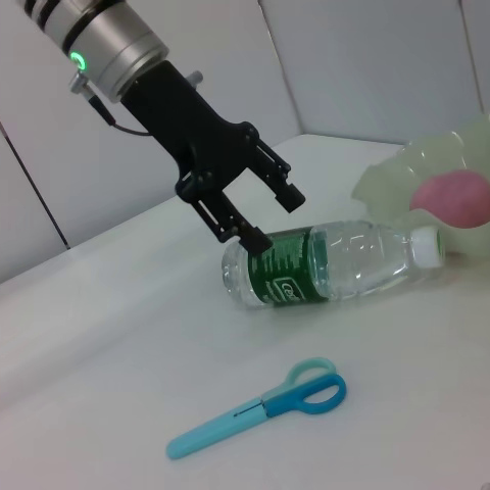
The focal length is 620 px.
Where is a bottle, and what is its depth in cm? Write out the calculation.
Pixel: (338, 260)
Edges: (224, 281), (441, 242)
Apparent size = √((441 − 224)² + (281 − 242)²) = 220 px
Physical size ≈ 17.9 cm
Distance = focal length × physical size / apparent size = 620 × 17.9 / 220 = 50.4 cm
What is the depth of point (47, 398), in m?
0.53
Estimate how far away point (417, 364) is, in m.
0.40
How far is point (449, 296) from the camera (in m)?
0.46
